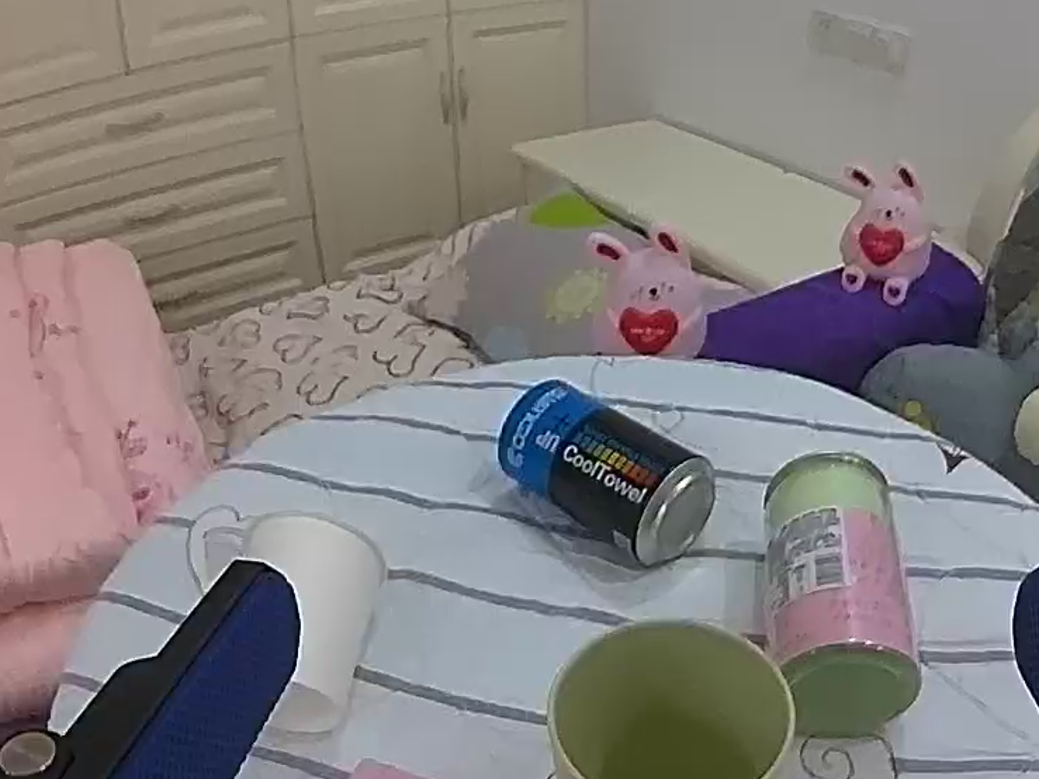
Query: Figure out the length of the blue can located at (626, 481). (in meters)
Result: 0.124 meters
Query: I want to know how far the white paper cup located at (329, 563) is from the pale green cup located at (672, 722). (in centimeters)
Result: 17.0 centimeters
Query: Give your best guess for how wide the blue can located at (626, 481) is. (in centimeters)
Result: 6.1 centimeters
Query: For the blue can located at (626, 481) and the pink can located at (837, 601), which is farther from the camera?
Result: the blue can
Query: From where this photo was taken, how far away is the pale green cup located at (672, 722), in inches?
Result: 12.0 inches
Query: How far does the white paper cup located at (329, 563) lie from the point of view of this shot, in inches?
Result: 14.4 inches
